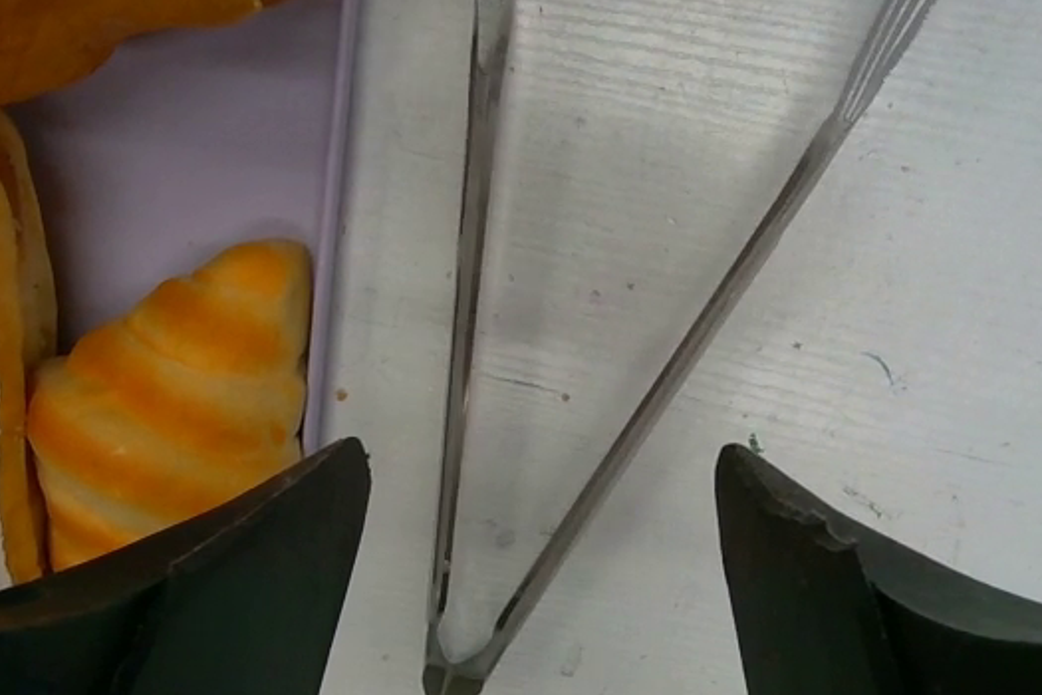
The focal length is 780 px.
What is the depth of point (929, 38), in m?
0.21
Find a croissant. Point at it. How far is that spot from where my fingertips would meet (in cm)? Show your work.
Where the fingertips would meet: at (539, 459), depth: about 14.9 cm
Croissant: at (167, 412), depth: about 21.1 cm
Ahead = object depth - fingertip depth = 21.1 - 14.9 = 6.2 cm
Right of the fingertips: about -10.4 cm
Down from the fingertips: about -0.6 cm
Distance = sqrt(ahead^2 + right^2 + down^2) = sqrt(6.2^2 + (-10.4)^2 + (-0.6)^2) = 12.1 cm
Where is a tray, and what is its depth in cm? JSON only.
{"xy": [203, 141], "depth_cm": 23.0}
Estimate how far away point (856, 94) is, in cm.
21.4
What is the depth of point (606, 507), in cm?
25.9
